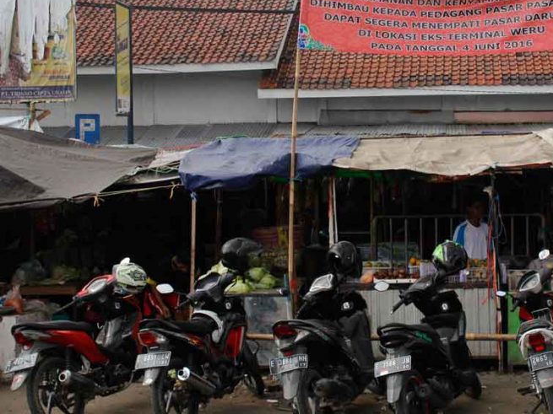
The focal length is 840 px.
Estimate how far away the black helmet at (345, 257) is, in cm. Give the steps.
Edges: (345, 240), (345, 277)
Actual size: about 30.1 cm
Apparent size = 277 - 240 = 37 px
Distance = focal length * actual size / apparent size = 840 * 30.1 / 37 = 683.4 cm
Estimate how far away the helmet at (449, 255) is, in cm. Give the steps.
Edges: (431, 258), (468, 258)
Actual size: about 29.9 cm
Apparent size = 468 - 431 = 37 px
Distance = focal length * actual size / apparent size = 840 * 29.9 / 37 = 678.8 cm
